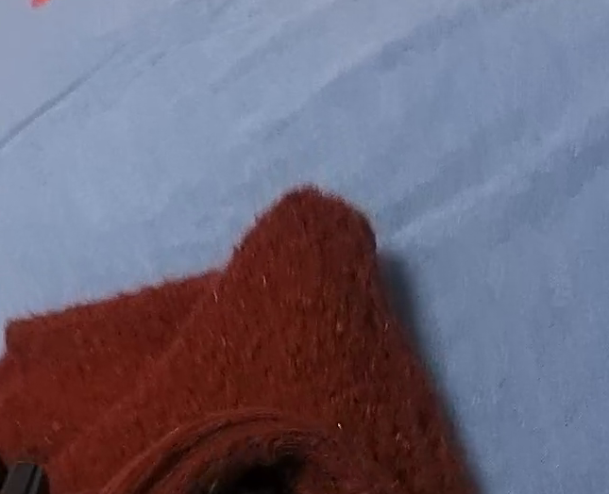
Prompt: hey which is further back, the point at [27, 482] or the point at [267, 325]
Response: The point at [267, 325]

Prompt: What's the range from the camera to the point at [173, 370], in inches?
Response: Approx. 6.4 in

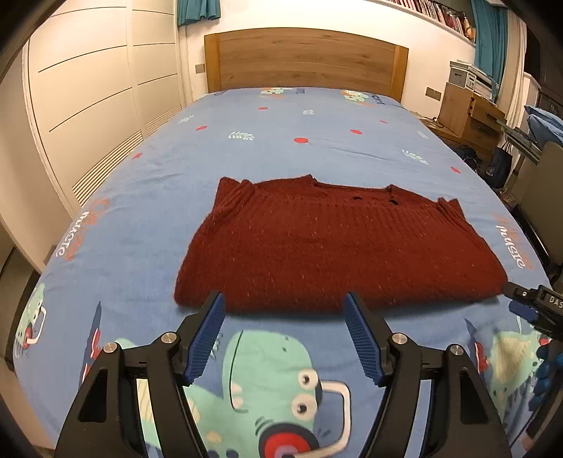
Prompt: hey which is further back, the point at [261, 350] or the point at [338, 111]
Response: The point at [338, 111]

Prompt: What's the range from the camera to the point at [213, 223], in inches?
Response: Approx. 10.2 in

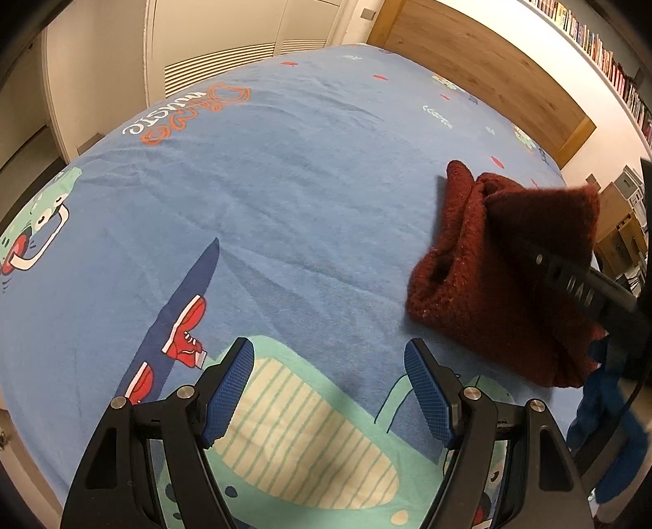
Prompt: hey which is further back, the point at [239, 105] or the point at [432, 447]
Response: The point at [239, 105]

Prompt: What's the range from the camera to the point at [383, 237], in inches?
Response: Approx. 9.2 in

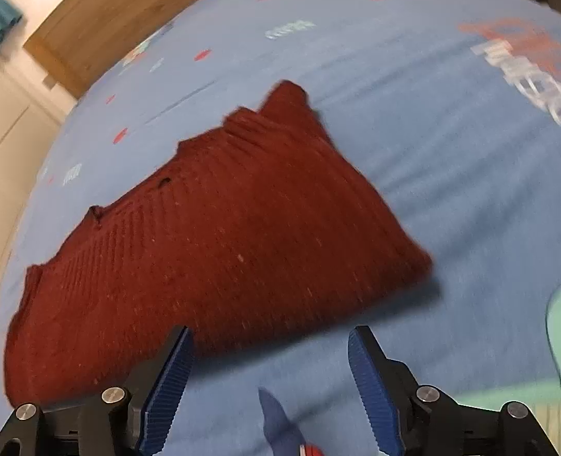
Prompt: hey which is further back, the point at [342, 29] or the point at [120, 433]
Response: The point at [342, 29]

Prompt: What's the range from the camera to the point at [322, 237], in inches?
Response: Approx. 7.5 in

